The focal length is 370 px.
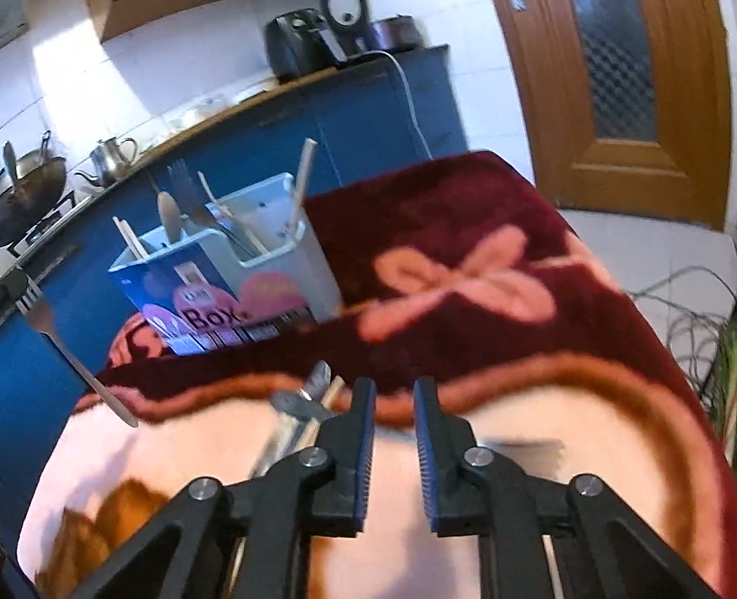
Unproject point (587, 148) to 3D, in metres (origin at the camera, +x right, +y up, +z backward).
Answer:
(0.832, 0.584, -1.118)

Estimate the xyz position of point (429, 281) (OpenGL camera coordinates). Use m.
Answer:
(0.054, 0.016, -0.315)

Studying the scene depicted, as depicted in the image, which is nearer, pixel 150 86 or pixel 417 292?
pixel 417 292

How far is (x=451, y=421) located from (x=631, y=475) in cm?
10.5

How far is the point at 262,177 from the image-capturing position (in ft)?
2.73

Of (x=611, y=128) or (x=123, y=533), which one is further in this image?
(x=611, y=128)

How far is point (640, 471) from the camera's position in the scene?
0.374 feet

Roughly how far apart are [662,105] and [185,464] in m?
1.52

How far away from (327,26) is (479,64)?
2.045 ft

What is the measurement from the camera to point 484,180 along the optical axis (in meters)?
0.39

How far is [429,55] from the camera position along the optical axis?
118.3 cm

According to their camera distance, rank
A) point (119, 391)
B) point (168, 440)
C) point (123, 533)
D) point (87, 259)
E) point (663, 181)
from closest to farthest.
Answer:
point (123, 533)
point (168, 440)
point (119, 391)
point (87, 259)
point (663, 181)

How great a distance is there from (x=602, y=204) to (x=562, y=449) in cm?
144.2

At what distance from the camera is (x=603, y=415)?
0.473 ft

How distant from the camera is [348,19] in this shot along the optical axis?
121.0 cm

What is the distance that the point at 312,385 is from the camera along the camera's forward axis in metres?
0.23

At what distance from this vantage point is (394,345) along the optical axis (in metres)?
0.24

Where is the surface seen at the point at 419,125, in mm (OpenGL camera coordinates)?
(179, 643, -1220)

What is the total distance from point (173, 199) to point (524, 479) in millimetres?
329

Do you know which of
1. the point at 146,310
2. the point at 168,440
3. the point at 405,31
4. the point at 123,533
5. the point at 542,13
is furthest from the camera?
the point at 405,31

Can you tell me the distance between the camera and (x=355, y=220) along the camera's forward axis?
17.09 inches

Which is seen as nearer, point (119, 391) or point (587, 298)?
point (587, 298)

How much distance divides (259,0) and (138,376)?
1557 millimetres
